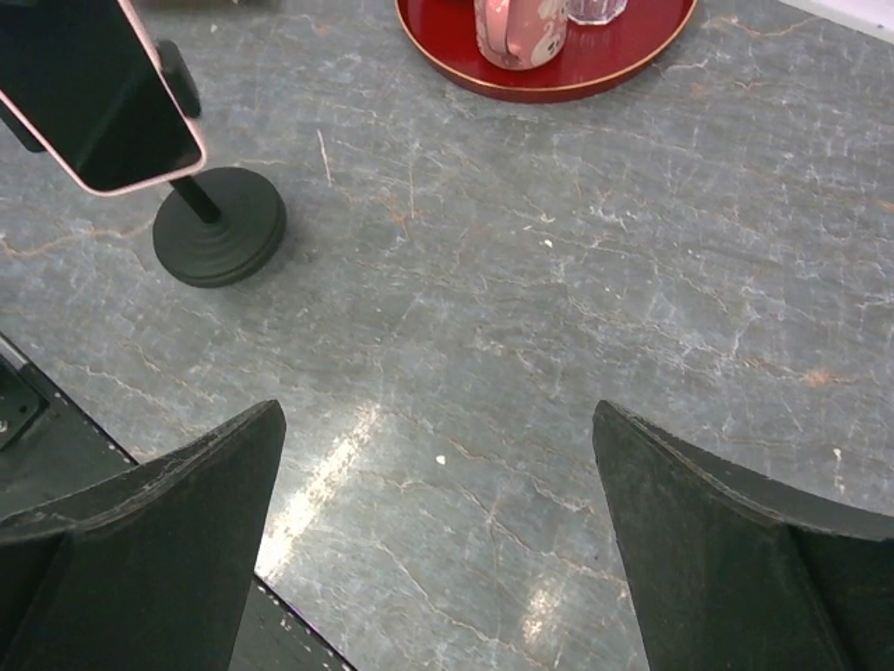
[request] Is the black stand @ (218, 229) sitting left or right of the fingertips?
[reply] left
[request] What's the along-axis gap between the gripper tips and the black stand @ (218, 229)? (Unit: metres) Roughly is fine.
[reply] 0.28
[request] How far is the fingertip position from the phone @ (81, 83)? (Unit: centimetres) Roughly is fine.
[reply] 26
